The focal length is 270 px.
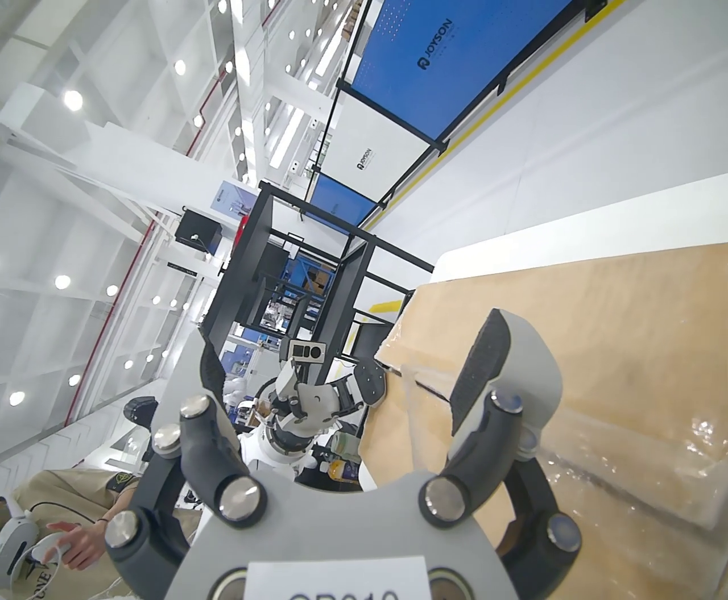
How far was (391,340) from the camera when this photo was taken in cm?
38.6

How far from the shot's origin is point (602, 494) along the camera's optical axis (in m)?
0.12

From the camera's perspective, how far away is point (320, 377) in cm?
77.8

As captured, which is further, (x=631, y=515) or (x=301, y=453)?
(x=301, y=453)

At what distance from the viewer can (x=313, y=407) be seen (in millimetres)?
329

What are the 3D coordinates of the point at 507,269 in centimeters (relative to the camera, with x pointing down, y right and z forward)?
(-4.9, 26.0, 45.9)

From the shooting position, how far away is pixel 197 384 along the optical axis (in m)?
0.09

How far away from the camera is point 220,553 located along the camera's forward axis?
0.05m

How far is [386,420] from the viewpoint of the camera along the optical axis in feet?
1.08

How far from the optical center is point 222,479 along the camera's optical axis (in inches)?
2.42

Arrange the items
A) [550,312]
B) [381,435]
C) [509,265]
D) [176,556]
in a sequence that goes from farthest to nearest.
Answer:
[509,265] > [381,435] > [550,312] > [176,556]

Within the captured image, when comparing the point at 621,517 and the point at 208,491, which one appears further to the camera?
the point at 621,517

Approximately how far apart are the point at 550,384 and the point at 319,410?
29.3 cm

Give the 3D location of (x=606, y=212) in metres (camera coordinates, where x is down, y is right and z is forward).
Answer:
(-0.109, 0.316, 0.322)

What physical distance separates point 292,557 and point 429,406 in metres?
0.22

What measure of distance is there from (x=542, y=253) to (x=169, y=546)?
480 mm

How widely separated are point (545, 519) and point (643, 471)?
92 millimetres

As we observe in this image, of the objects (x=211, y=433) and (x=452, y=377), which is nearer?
(x=211, y=433)

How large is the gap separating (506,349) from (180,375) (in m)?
0.10

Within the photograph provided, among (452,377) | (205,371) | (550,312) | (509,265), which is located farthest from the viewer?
(509,265)

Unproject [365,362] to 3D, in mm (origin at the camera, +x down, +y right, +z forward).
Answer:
(84, 15, 363)

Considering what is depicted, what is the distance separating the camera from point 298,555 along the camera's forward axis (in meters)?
0.05

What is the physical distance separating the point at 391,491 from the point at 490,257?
527 millimetres
